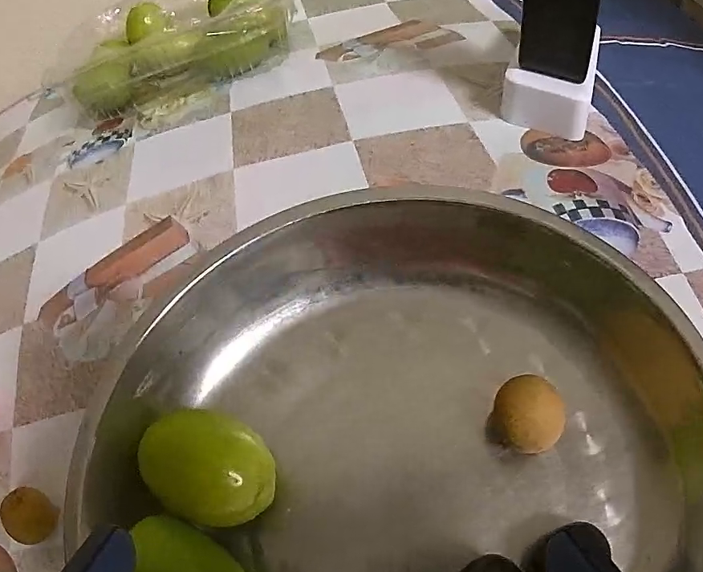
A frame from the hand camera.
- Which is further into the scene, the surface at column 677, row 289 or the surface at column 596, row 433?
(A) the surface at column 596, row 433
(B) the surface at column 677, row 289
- (B) the surface at column 677, row 289
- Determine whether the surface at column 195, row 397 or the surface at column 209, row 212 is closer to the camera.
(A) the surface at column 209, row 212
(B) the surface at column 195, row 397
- (B) the surface at column 195, row 397
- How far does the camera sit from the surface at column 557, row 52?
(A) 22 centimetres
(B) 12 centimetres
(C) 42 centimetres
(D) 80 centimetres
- (A) 22 centimetres
